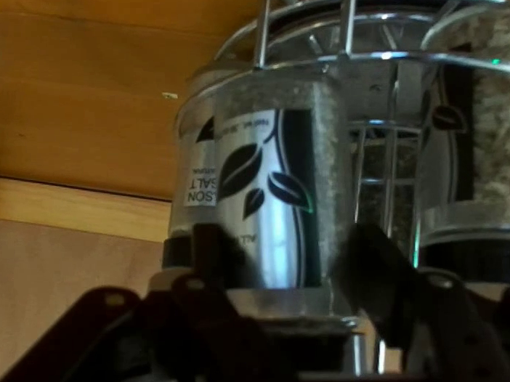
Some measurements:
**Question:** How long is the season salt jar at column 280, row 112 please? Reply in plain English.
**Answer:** around 6.5 centimetres

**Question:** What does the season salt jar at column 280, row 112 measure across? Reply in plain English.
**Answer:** It's about 3.9 centimetres across.

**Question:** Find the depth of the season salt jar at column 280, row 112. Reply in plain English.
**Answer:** The depth is 15.7 centimetres.

